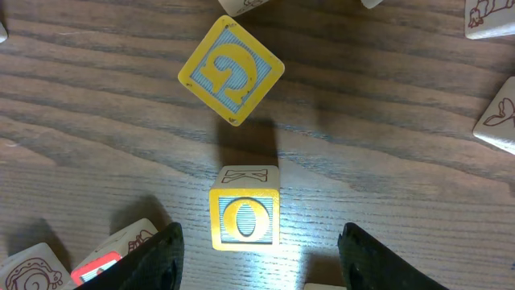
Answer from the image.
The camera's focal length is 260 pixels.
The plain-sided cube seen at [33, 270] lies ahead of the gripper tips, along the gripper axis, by 2.7 cm.
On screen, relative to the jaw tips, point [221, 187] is higher.
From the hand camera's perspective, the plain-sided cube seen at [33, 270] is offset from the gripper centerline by 5.3 cm down.
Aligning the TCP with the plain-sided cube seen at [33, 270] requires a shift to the left.
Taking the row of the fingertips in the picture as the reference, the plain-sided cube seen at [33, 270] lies below it.
